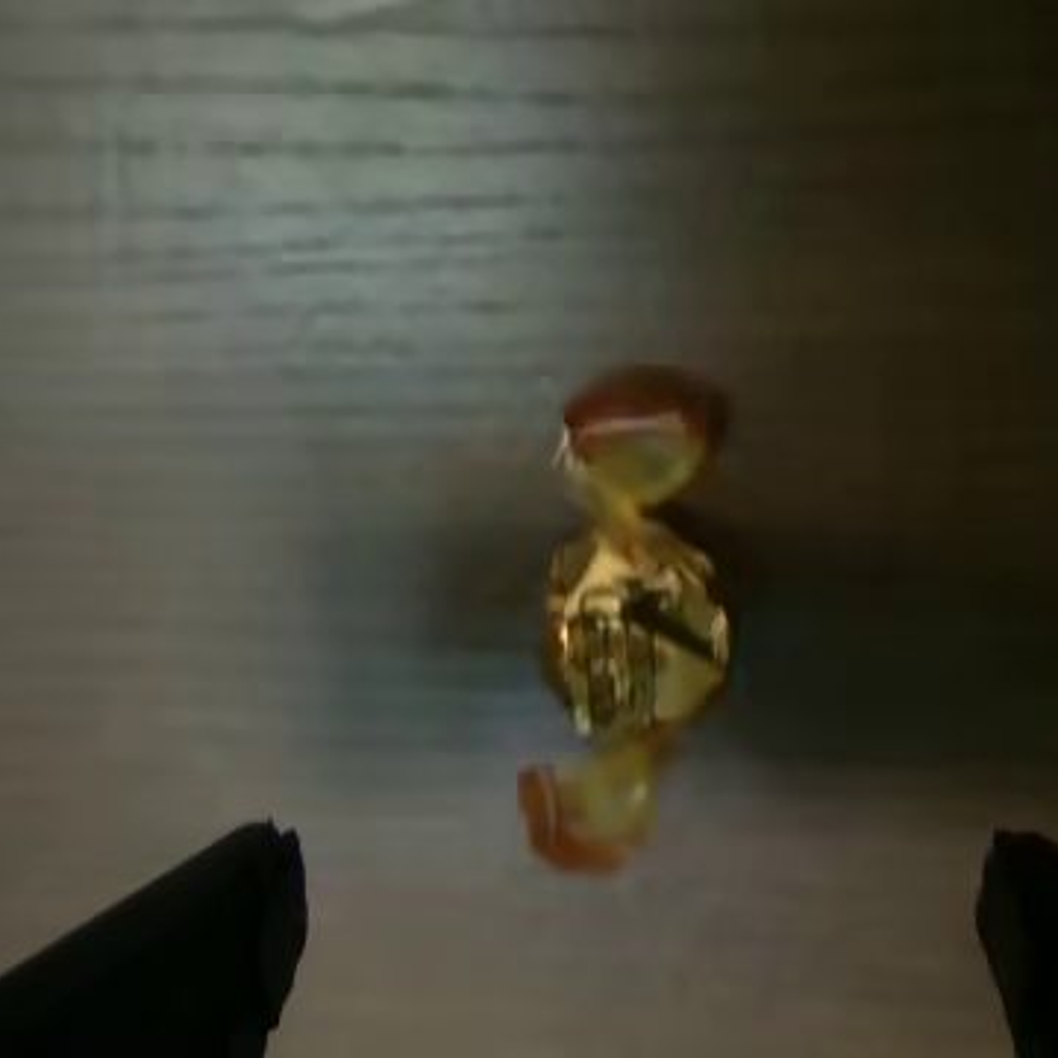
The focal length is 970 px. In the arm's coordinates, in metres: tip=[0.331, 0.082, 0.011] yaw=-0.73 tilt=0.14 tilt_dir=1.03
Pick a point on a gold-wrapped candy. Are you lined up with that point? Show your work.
Gold-wrapped candy: pixel (630, 633)
Where the gripper would land: (661, 750)
Offset right in the image ≈ -0.003 m
Offset up in the image ≈ 0.016 m
Image right, in the arm's axes = (cos(yaw), sin(yaw)) = (cos(-0.73), sin(-0.73)) = (0.745, -0.667)
Image up, in the arm's axes = (-sin(yaw), cos(yaw)) = (0.667, 0.745)
Move = offset right × image right + offset up × image up = -0.003 × (0.745, -0.667) + 0.016 × (0.667, 0.745) = (0.008, 0.014) m
Goal = tip + move = (0.331, 0.082) + (0.008, 0.014) = (0.339, 0.096) m
Length of the move = √(0.008² + 0.014²) = 0.016 m
Lined up (within 0.02 m)? 0.016 < 0.02, so yes
